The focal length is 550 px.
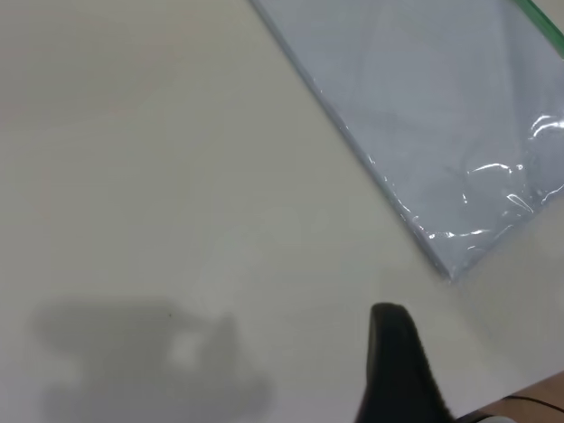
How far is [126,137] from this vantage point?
0.437 m

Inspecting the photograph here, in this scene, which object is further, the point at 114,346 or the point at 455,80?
the point at 455,80

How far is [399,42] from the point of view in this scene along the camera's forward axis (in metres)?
0.510

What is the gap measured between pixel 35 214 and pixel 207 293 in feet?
0.451

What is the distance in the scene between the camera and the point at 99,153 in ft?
1.410

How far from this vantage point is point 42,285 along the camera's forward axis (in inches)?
15.78

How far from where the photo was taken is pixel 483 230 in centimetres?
49.3

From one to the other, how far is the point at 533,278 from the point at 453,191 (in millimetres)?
107

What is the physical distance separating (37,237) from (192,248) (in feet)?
0.362

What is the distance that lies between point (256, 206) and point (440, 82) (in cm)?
21.1

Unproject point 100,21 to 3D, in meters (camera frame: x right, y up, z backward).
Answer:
(-0.145, 0.153, -0.451)

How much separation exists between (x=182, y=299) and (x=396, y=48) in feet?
0.967

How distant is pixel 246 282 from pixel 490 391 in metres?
0.227

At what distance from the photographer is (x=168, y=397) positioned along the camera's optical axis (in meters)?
0.404

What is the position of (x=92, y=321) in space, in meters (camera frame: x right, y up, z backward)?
(-0.137, -0.079, -0.403)

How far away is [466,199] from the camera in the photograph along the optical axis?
495 mm

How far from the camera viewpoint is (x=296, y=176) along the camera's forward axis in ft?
1.521

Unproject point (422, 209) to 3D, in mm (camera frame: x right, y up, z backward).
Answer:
(123, 2, -484)

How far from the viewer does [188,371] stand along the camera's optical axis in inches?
16.19
